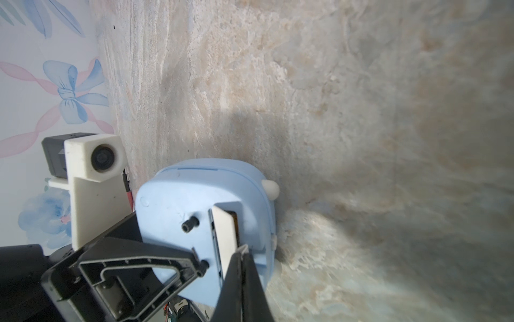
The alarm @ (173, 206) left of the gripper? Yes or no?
yes

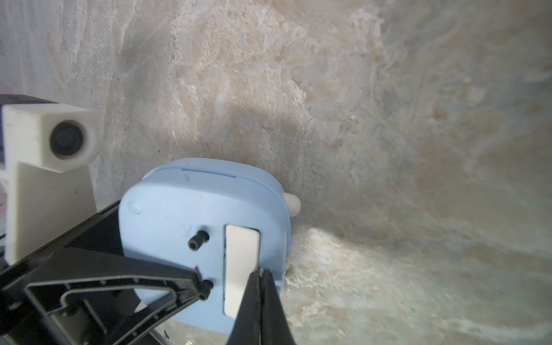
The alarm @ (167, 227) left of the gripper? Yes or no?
yes

